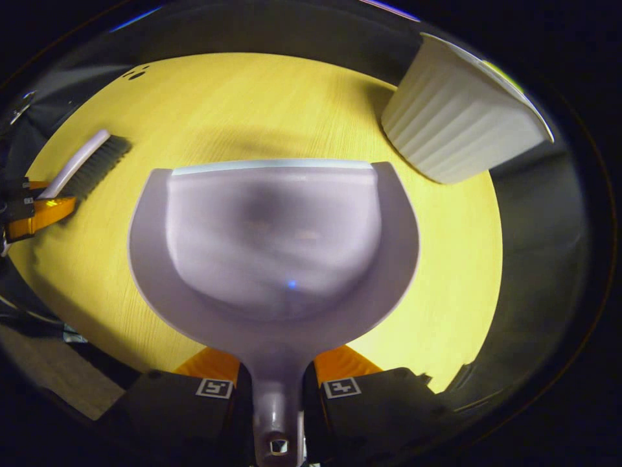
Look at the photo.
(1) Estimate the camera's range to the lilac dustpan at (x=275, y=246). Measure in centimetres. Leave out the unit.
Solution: 15.8
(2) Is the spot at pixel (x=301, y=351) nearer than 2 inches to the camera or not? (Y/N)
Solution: N
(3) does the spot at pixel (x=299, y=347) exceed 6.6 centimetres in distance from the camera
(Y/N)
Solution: Y
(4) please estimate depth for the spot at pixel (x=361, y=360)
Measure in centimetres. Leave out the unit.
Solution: 9.0
